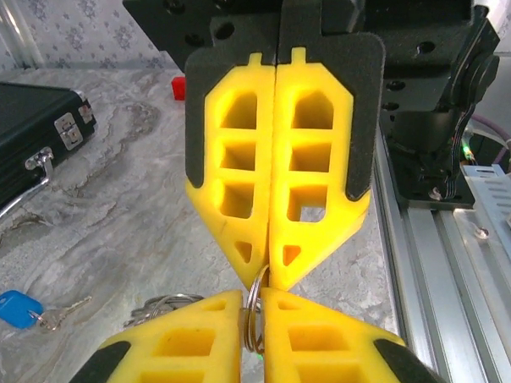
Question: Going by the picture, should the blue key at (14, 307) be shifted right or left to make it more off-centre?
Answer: Left

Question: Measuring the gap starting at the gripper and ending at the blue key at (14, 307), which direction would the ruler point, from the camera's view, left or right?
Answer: Left

